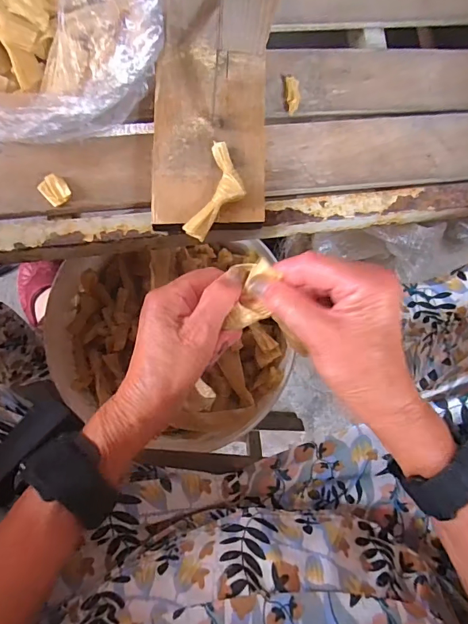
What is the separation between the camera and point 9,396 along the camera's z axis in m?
0.290

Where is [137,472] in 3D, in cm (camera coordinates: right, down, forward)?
(-7.2, 12.0, 30.7)

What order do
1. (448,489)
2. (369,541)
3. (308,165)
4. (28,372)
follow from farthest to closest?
(28,372) > (308,165) > (369,541) > (448,489)

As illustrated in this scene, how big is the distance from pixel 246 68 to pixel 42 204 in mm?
192

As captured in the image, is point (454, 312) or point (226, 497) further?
point (454, 312)

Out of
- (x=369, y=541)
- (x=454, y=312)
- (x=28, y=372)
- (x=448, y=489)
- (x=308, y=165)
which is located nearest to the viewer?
(x=448, y=489)

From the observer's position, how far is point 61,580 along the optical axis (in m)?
0.265

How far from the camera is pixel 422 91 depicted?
365mm

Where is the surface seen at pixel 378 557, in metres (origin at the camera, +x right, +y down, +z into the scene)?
(0.088, 0.151, 0.252)

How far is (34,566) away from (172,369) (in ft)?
0.409

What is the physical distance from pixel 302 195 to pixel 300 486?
23.0 cm

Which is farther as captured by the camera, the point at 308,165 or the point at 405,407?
the point at 308,165

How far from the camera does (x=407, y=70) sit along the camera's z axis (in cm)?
36.7

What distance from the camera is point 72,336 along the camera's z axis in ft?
1.537

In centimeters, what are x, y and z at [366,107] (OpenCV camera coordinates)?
(11.5, -17.7, 35.7)

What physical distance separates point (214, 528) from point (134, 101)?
1.043 ft

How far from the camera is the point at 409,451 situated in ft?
0.768

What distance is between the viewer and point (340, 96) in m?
0.354

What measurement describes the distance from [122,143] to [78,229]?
80 millimetres

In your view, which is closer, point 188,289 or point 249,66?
point 188,289

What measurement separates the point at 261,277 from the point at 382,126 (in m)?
0.202

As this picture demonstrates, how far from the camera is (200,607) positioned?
0.216m

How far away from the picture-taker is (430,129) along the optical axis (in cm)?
35.7
